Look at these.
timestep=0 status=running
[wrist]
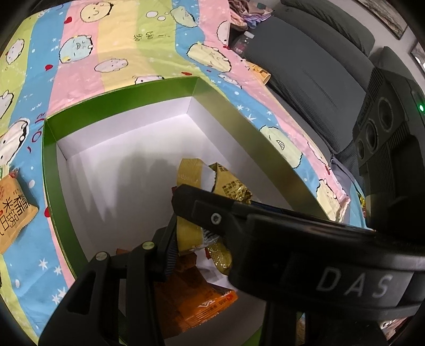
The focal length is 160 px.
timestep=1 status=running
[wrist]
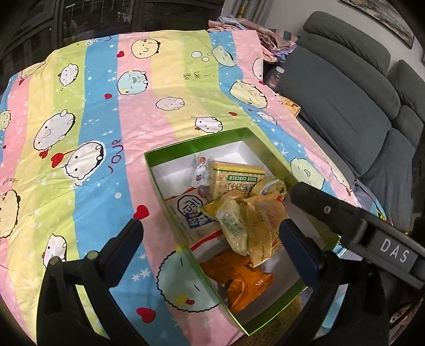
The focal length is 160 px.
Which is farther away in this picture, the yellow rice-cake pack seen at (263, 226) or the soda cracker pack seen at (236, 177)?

The soda cracker pack.

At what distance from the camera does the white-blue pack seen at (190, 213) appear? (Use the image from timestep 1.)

24.0 centimetres.

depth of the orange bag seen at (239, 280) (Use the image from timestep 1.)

15.2 centimetres.

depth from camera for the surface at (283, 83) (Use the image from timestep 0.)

50.7 centimetres.

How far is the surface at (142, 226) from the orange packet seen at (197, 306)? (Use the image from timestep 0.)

9.4 centimetres.

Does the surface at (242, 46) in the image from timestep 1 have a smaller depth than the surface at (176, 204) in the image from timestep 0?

No.

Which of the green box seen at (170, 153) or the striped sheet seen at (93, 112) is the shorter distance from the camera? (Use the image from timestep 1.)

The green box.

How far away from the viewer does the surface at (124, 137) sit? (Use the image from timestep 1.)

32.3 centimetres.

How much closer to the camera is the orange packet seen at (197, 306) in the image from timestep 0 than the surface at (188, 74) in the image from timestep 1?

41.0 centimetres.

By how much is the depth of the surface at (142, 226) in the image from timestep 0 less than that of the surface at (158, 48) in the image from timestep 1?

28.1 centimetres.

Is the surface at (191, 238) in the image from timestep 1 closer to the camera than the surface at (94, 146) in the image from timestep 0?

No.

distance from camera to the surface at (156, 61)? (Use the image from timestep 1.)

44.1 centimetres.

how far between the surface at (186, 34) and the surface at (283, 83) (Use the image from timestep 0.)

38.7 centimetres.

